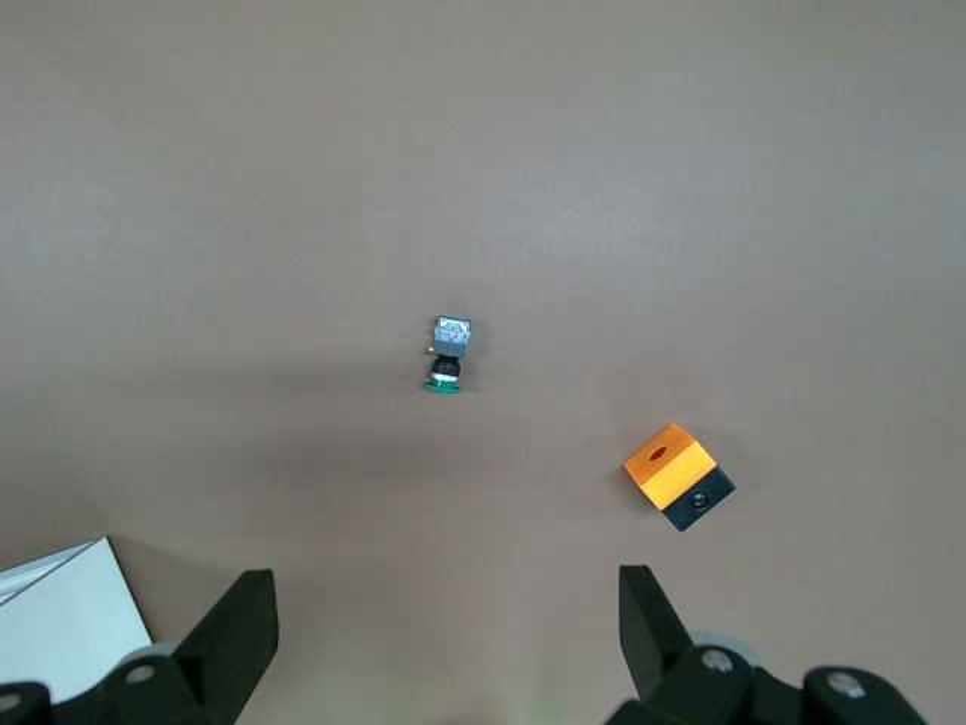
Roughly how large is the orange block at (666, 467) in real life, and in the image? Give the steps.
True size ≈ 7.0 cm
Edge pixels: (640, 489), (696, 443)
Apparent size = √((696 − 640)² + (489 − 443)²) = 72 px
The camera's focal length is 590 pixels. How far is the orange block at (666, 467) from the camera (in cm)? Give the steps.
Distance from the camera = focal length × true size ÷ apparent size = 590 × 7.0 ÷ 72 = 57.4 cm
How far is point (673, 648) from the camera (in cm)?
11.4
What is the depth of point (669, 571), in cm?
66.4
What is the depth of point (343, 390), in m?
0.634
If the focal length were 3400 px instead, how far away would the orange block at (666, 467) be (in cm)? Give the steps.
Distance from the camera = focal length × true size ÷ apparent size = 3400 × 7.0 ÷ 72 = 330.6 cm
